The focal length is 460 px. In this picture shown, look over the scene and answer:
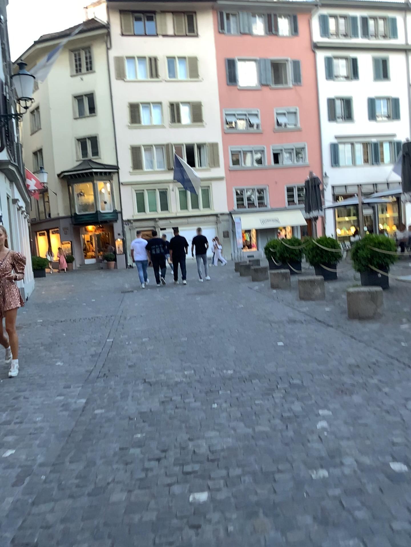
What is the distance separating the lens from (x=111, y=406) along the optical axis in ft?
12.2

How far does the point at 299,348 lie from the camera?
4.96 m

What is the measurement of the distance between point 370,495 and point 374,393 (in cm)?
143

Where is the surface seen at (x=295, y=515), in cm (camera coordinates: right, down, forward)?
(41, 112, 206)

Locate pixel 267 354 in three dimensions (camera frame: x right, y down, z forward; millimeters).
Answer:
(661, 917, 4789)

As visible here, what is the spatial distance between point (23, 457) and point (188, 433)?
1.07 meters

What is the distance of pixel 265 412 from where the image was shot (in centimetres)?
326

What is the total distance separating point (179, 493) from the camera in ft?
7.64

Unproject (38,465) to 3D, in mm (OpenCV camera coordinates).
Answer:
(-1023, 1224, 2812)

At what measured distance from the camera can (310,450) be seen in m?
2.64

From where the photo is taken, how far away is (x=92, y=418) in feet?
11.4

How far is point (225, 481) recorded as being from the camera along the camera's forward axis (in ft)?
7.87

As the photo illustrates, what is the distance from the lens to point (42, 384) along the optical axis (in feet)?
14.7

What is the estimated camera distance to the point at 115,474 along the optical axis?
8.53ft

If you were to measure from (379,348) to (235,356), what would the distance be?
149 cm
